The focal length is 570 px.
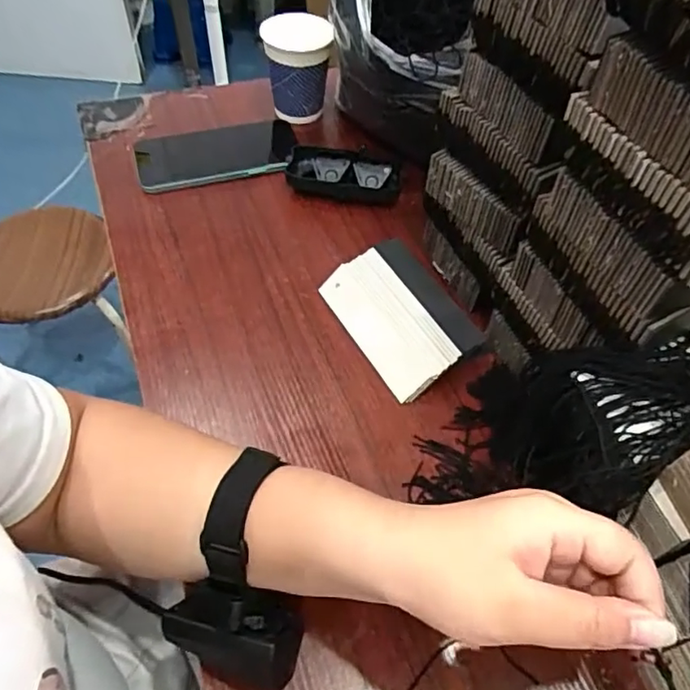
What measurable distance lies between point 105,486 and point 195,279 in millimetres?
212

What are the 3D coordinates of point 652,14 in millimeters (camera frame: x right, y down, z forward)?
(128, -138, 240)

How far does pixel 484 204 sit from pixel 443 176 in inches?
1.67

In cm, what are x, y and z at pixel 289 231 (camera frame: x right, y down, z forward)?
(-5.1, -10.4, 52.8)

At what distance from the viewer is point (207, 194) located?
0.556m

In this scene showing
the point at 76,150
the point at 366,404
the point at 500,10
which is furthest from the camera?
the point at 76,150

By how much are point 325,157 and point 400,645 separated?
0.431 meters

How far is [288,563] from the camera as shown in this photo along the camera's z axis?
276mm

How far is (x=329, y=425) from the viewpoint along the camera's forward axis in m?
0.415

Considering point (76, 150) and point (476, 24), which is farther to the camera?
point (76, 150)

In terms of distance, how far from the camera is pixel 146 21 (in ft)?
6.995

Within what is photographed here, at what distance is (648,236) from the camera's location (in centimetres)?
27.5

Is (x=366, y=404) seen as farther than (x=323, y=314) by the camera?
No

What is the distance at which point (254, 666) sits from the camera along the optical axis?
294 millimetres

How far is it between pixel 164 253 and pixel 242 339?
11.6 cm

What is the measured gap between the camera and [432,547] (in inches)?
9.46

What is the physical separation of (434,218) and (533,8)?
177mm

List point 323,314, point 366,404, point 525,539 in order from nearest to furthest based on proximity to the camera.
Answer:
point 525,539 < point 366,404 < point 323,314

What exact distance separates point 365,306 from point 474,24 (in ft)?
0.691

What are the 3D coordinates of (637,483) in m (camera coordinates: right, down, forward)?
(0.140, 0.067, 0.276)

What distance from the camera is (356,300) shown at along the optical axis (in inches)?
18.47

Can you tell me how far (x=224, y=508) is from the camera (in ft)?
0.948

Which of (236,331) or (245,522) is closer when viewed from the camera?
(245,522)
